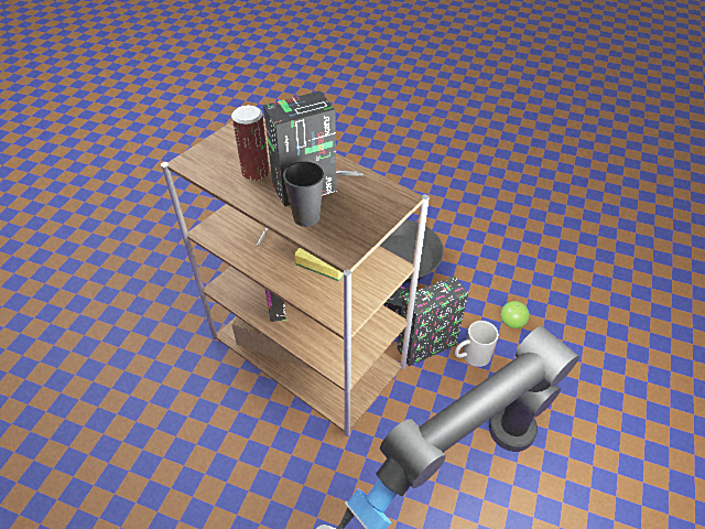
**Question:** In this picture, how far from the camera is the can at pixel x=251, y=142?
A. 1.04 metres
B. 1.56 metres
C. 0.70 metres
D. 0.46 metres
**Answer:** A

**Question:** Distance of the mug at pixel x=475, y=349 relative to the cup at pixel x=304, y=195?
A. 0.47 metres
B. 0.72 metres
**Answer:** B

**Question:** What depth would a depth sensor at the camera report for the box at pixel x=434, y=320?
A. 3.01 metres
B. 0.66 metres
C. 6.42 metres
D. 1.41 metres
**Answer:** D

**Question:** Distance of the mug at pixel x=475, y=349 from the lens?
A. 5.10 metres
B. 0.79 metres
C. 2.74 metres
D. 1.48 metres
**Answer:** D

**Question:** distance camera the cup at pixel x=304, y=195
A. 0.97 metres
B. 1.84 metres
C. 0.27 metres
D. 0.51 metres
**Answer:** A

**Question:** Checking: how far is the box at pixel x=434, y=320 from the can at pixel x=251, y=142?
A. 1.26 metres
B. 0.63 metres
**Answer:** B

